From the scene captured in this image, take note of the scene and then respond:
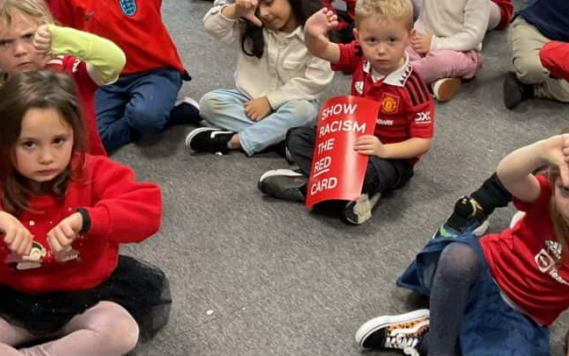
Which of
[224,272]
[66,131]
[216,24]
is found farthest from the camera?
[216,24]

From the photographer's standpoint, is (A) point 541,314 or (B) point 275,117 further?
(B) point 275,117

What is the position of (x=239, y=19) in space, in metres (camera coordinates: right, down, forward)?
(-0.14, -0.50, 2.82)

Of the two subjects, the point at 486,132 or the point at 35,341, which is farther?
the point at 486,132

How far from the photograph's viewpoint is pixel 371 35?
2.47 meters

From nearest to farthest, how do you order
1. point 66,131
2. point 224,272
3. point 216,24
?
point 66,131 < point 224,272 < point 216,24

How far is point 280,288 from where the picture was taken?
2291 mm

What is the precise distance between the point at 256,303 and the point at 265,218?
38 cm

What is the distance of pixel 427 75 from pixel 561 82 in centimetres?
48

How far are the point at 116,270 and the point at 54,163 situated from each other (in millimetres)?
361

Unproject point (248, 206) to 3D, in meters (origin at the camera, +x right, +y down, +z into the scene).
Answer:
(-0.10, 0.08, 2.63)

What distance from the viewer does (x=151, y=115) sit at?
2.86 metres

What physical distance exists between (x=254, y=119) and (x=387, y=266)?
0.77 metres

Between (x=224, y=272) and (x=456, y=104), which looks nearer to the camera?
(x=224, y=272)

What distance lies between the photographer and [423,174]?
274cm

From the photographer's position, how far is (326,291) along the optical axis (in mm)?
2275

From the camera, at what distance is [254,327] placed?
2178mm

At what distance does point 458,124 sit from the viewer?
3020mm

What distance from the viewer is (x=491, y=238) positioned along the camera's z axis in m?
2.01

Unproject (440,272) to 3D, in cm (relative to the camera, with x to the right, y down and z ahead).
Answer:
(33, 20, 190)

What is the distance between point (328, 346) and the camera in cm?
211

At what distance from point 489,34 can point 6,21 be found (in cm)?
208

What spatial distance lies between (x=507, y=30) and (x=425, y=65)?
737mm
